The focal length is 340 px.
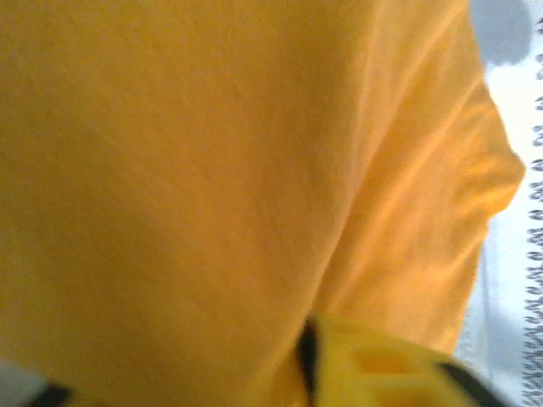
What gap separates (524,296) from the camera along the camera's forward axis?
396 mm

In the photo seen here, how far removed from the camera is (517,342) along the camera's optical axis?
45.6cm

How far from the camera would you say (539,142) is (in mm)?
278

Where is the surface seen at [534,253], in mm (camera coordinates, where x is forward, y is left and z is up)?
(350, -286, -51)

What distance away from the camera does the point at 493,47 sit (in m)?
0.252

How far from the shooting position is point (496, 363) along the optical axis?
0.505m

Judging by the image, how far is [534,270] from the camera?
365 millimetres

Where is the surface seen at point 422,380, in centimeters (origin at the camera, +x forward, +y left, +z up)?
(5.9, -2.8, -3.1)

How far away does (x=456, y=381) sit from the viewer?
0.204 feet

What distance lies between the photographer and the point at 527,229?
13.25 inches

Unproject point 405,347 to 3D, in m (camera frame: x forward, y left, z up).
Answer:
(0.075, -0.031, -0.032)

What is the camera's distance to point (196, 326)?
6.8cm
